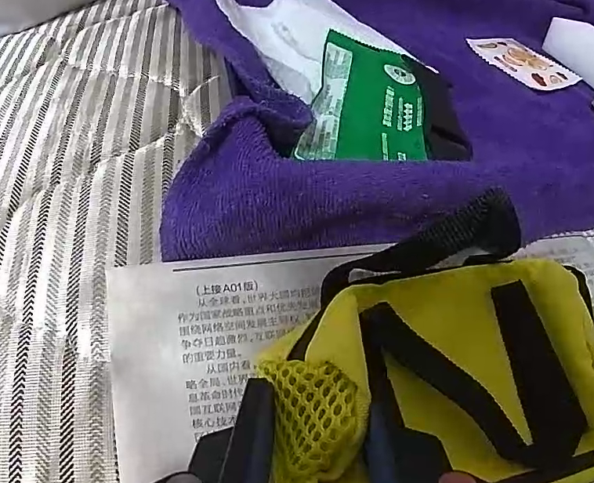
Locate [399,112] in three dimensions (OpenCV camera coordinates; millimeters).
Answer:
(45, -57, 204)

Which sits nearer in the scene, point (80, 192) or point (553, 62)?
point (80, 192)

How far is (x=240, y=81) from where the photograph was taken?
0.532 ft

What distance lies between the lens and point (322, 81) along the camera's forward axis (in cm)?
20.5

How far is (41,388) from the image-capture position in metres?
0.119

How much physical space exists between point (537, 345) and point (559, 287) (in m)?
0.018

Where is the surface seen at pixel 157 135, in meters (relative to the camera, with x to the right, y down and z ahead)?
(-0.059, -0.045, 0.194)

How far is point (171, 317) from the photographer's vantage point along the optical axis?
133mm

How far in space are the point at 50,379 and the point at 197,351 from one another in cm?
4.5

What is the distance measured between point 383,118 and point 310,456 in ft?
0.476

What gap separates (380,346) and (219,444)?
0.170ft

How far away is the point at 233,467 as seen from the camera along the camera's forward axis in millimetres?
83

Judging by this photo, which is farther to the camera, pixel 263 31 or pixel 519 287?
pixel 263 31

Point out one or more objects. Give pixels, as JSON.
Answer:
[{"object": "yellow mesh-pocketed fabric pouch", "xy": [470, 376]}]

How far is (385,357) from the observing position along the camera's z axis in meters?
0.124

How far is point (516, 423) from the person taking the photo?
0.111 m

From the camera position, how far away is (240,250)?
146 millimetres

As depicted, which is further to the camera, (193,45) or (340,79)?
(193,45)
